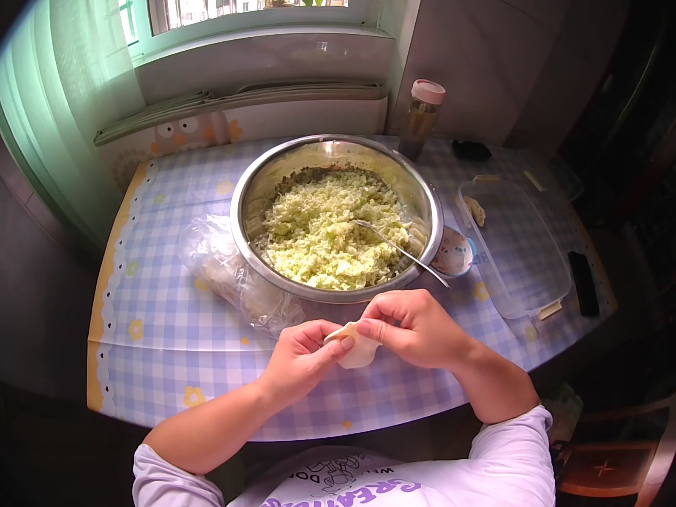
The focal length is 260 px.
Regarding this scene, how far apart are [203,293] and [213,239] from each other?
0.084 meters

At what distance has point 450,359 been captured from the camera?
21.9 centimetres

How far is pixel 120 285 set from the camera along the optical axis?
0.343m

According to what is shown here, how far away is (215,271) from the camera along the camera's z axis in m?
0.326

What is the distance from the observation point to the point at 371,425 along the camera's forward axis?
0.281 m

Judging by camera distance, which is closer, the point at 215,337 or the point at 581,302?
the point at 215,337

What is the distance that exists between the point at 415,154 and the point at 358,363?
0.441 meters

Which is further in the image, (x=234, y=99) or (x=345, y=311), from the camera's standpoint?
(x=234, y=99)

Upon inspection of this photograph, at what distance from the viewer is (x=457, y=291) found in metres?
0.385

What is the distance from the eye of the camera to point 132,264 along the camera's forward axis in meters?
0.365

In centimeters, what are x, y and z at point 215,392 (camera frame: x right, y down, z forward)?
(-16.7, 18.8, 28.6)

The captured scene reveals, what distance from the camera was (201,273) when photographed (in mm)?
339

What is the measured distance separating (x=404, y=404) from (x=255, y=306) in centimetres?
23.7

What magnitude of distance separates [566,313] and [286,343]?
545 mm

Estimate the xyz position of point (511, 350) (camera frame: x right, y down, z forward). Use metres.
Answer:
(0.286, 0.165, 0.339)

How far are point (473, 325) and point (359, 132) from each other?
0.475 metres

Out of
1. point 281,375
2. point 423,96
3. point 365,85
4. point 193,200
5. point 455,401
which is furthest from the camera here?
point 365,85

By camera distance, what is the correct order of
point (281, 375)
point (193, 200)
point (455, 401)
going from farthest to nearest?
point (193, 200) → point (455, 401) → point (281, 375)

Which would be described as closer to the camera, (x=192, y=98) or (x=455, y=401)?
(x=455, y=401)

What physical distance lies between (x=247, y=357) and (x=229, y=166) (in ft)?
1.254

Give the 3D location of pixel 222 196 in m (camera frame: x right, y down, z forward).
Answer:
(-0.217, -0.105, 0.446)

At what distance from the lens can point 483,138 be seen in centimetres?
57.4

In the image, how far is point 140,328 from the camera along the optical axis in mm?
312
